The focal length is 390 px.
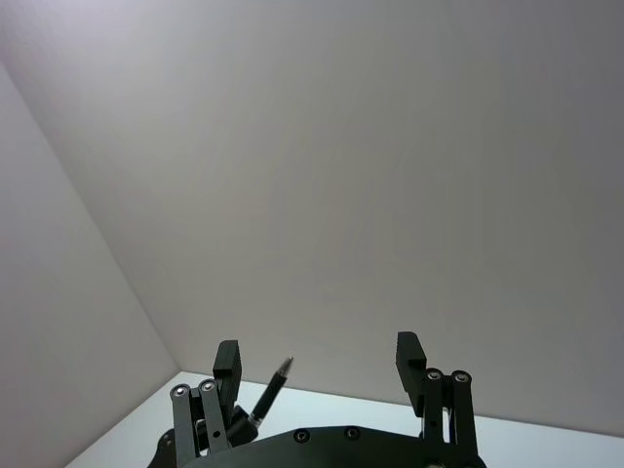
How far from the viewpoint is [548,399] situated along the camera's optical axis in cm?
39.7

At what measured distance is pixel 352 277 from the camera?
0.48 m

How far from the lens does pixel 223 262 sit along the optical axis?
25.21 inches

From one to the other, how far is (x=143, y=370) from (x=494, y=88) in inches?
34.28

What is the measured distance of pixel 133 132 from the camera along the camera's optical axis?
617mm

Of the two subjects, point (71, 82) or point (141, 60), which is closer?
point (141, 60)

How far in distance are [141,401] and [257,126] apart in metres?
0.70

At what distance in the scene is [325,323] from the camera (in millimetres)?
556

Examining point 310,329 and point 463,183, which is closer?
point 463,183

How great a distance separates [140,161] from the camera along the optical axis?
2.120ft

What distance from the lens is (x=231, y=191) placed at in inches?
21.35

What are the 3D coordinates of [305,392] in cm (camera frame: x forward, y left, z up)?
(64.7, 0.8, -26.7)

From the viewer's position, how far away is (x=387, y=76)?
0.34m

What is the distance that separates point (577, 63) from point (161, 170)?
55.6cm

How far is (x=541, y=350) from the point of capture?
376 millimetres

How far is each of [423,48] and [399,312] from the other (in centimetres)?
29.0

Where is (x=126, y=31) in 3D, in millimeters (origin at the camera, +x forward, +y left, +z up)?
(518, 251, 276)

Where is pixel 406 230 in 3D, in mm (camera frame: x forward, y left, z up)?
(406, -101, 4)

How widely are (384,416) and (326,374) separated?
0.394 ft

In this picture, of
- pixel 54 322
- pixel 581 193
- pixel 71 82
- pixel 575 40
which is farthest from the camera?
pixel 54 322

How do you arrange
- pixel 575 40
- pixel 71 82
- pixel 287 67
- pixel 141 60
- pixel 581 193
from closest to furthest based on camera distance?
pixel 575 40 → pixel 581 193 → pixel 287 67 → pixel 141 60 → pixel 71 82

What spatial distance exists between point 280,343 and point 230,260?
0.17 m

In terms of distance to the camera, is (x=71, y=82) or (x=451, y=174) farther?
(x=71, y=82)
